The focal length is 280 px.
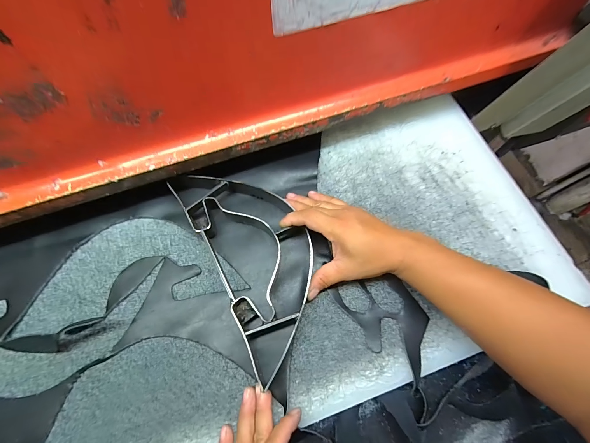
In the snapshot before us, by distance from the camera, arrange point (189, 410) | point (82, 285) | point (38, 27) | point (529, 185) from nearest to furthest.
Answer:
1. point (38, 27)
2. point (189, 410)
3. point (82, 285)
4. point (529, 185)

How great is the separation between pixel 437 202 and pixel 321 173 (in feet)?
0.538

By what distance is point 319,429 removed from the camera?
316 millimetres

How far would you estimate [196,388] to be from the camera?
0.983 feet

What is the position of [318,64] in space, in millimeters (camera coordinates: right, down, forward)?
(27, -181, 319)

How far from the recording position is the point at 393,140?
421 mm

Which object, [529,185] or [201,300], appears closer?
[201,300]

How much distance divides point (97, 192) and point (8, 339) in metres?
0.188

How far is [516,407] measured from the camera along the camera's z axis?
12.41 inches

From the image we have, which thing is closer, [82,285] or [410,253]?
[410,253]

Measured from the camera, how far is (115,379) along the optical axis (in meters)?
0.303

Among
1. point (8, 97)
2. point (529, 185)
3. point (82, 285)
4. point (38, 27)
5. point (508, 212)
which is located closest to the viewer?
point (38, 27)

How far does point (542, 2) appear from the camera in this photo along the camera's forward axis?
334 mm

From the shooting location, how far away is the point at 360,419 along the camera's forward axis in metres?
0.322

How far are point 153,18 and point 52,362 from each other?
14.26 inches

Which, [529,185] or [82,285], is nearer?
[82,285]

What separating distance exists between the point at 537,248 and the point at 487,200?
8.3cm

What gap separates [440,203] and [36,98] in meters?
0.449

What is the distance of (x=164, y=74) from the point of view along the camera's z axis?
0.255 meters

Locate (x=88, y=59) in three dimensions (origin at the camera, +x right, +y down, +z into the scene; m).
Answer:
(-0.164, -0.128, 0.219)

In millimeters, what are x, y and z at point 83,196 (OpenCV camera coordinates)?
(-244, -30, 321)

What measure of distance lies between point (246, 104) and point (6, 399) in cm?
40.8

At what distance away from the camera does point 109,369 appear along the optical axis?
306mm
